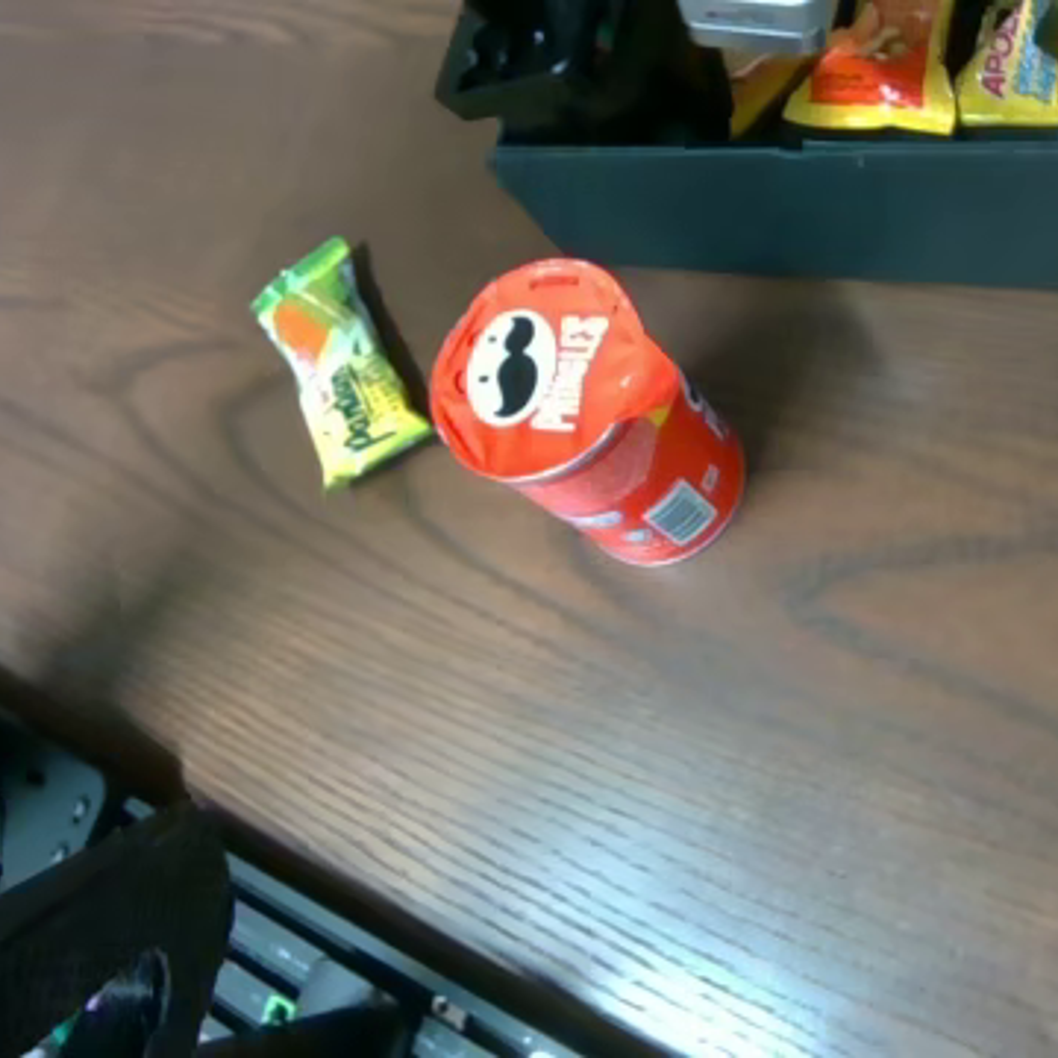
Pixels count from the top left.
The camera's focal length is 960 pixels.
Imagine showing someone this image flipped left-to-right; which object would they see farther left, the red can seen at (571,412) or the yellow Apollo packet seen at (1015,83)?
[A] the yellow Apollo packet [B] the red can

A

Starting from the centre of the picture, which direction leads away from the green packet seen at (310,307), right or left?
[A] right [B] left

A

Were the red can seen at (571,412) swapped with the green packet seen at (310,307), would the red can seen at (571,412) move toward the left side of the frame?
[A] yes [B] no

A

Printing this photo line by line beginning at the top, would the red can seen at (571,412) start printing earlier than the yellow Apollo packet seen at (1015,83)?
[A] yes [B] no

B

